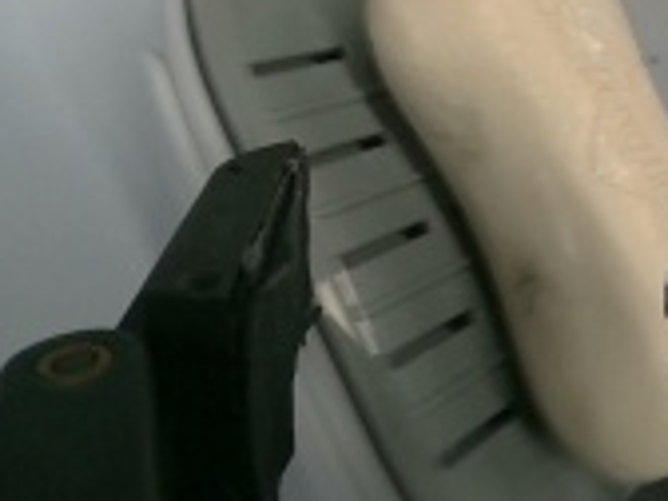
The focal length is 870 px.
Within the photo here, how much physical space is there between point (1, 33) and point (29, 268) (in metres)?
0.049

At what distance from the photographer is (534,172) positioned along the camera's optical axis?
0.437 ft

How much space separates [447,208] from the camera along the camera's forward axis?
0.152 meters

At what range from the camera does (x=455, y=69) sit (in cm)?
13.5

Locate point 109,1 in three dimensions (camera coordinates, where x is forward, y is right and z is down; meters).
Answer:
(0.184, -0.047, -0.053)

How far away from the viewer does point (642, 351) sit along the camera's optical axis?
12.9 centimetres

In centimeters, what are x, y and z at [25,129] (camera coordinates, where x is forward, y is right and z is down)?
(18.0, -6.2, -2.5)

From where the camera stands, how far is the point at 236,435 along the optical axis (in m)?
0.074

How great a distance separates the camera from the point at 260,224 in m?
0.082

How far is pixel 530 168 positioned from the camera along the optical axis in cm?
13.3

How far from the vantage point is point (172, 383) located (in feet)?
0.243

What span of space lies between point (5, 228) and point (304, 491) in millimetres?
78

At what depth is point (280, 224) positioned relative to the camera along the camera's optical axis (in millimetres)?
84

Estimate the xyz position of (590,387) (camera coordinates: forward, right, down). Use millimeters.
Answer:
(132, 40, 21)
